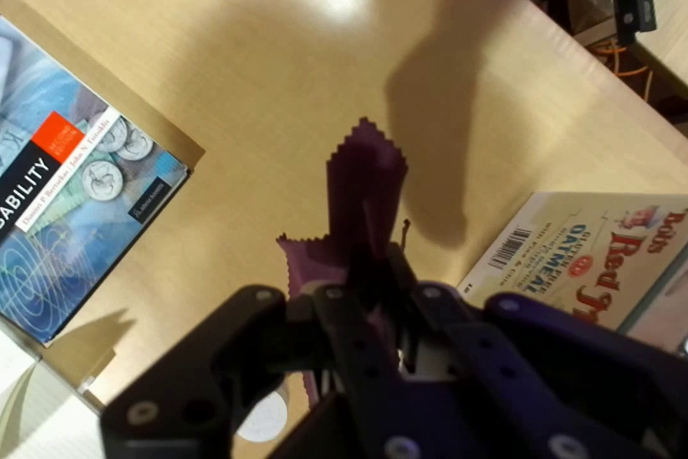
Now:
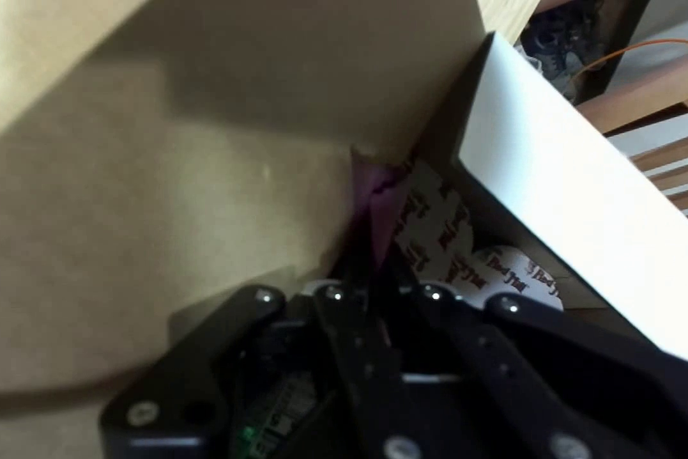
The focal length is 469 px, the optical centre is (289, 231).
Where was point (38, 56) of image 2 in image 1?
[317, 135]
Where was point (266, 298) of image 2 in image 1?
on the gripper
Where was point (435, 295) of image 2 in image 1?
on the gripper
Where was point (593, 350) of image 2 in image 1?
on the gripper
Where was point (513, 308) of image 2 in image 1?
on the gripper
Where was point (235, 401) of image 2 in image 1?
on the gripper
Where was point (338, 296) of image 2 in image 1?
on the gripper
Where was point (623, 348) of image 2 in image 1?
on the gripper
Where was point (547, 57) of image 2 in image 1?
out of view
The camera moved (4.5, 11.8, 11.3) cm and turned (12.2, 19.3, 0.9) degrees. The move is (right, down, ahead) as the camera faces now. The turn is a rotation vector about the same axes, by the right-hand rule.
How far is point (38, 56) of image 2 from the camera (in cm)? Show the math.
In image 1: (317, 135)
Lens distortion: small
Without the rotation = (317, 135) rotated by (-12.2, -19.3, -0.9) degrees = (155, 236)
Parallax in y = 236 - 56 = 180 px
Pixels from centre = 236 - 231 = 5 px
Depth = (focal length * move down - pixels from centre * move ahead) / parallax = (469 * 11.8 - 5 * 11.3) / 180 = (5534.2 - 56.5) / 180 = 5477.7 / 180 = 30.4 cm
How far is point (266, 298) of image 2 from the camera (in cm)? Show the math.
In image 1: it moves with the camera, so can't triangulate
Depth ≈ 12.2 cm
